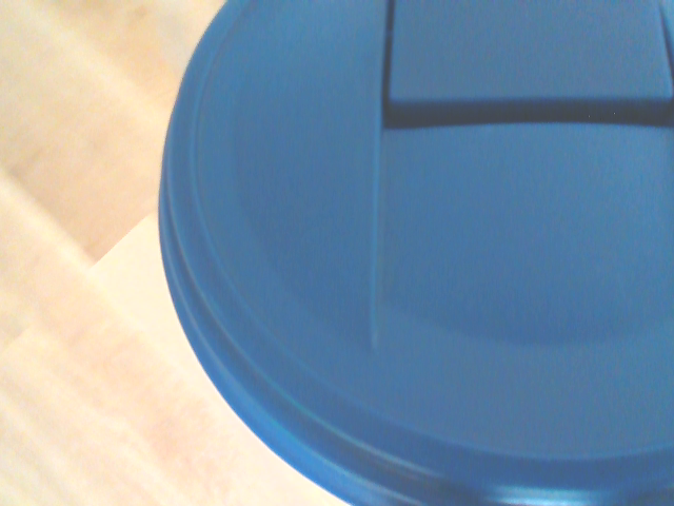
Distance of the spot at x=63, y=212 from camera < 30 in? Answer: Yes
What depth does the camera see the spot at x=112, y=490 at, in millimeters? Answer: Around 386 mm
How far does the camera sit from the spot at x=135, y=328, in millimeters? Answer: Around 394 mm
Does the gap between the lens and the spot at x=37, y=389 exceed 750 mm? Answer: No
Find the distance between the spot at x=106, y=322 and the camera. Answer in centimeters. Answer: Around 39.5 cm
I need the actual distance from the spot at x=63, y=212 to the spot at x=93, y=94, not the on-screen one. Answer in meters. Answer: Around 0.077 m
